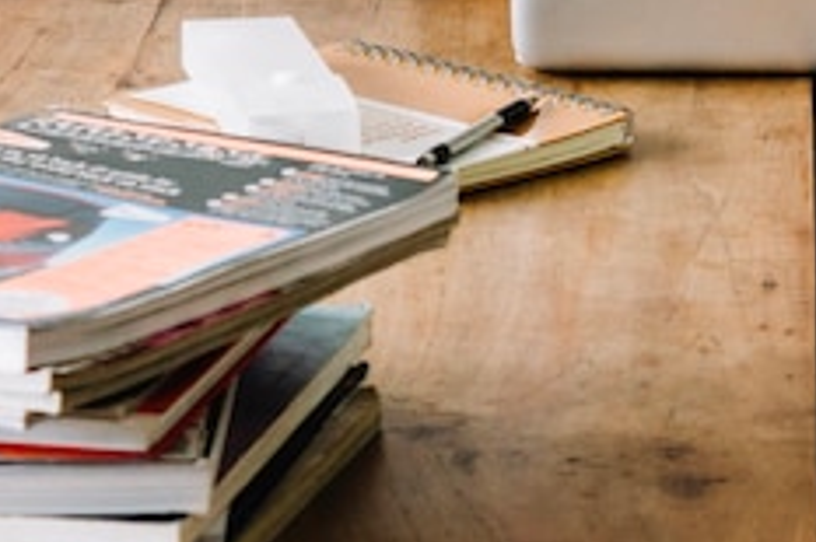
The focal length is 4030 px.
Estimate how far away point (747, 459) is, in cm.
159.0
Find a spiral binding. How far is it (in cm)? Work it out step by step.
Location: (474, 75)
Edge pixels: (348, 43), (614, 110)
Apparent size = √((614 − 348)² + (110 − 43)²) = 274 px
Physical size ≈ 13.6 cm
Distance = focal length × physical size ÷ apparent size = 4030 × 13.6 ÷ 274 = 200.0 cm
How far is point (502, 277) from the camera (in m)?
1.760
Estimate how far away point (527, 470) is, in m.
1.578
